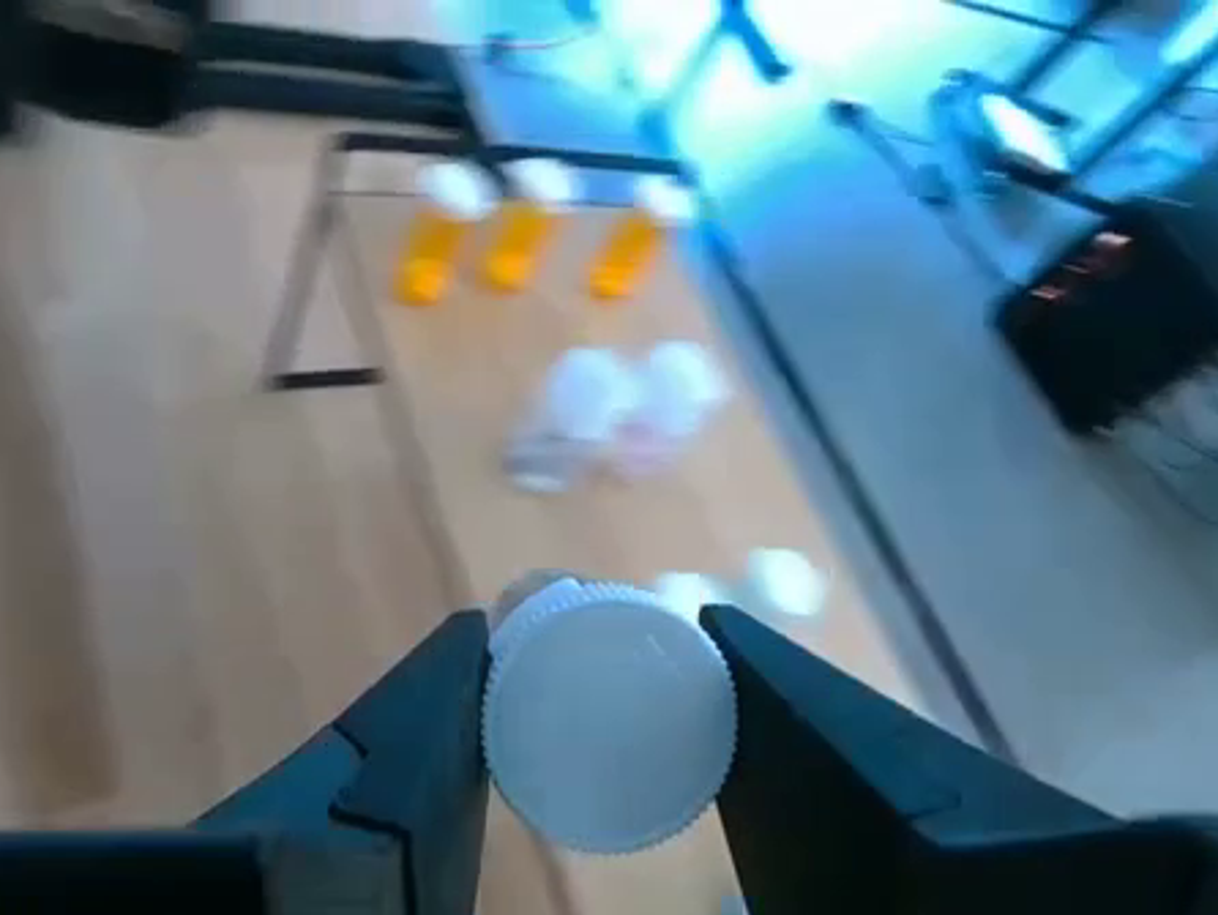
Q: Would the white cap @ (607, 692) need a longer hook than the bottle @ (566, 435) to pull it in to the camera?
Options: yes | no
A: no
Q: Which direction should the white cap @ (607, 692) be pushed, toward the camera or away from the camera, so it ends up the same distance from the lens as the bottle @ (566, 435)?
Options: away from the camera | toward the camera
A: away from the camera
